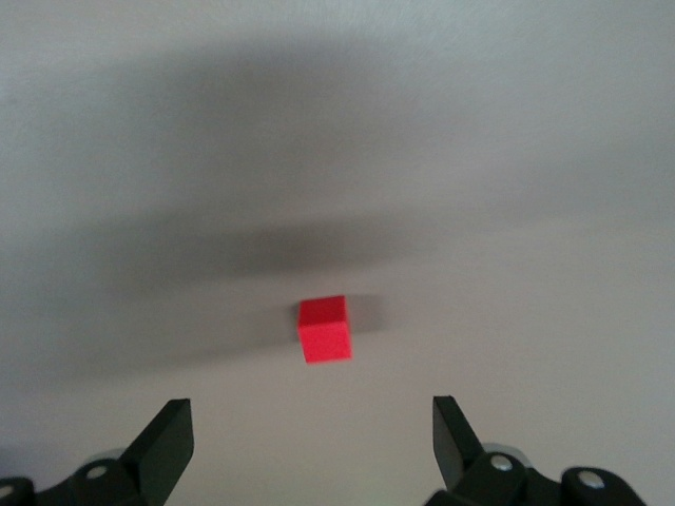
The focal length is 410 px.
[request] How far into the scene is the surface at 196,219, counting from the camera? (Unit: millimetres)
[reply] 289mm
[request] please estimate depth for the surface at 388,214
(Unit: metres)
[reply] 0.288m
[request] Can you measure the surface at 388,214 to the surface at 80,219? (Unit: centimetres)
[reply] 21.9cm
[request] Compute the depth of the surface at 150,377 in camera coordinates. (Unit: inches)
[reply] 14.1in
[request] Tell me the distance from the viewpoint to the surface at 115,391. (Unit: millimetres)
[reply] 366mm
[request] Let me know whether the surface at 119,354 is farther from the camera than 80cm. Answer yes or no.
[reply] no
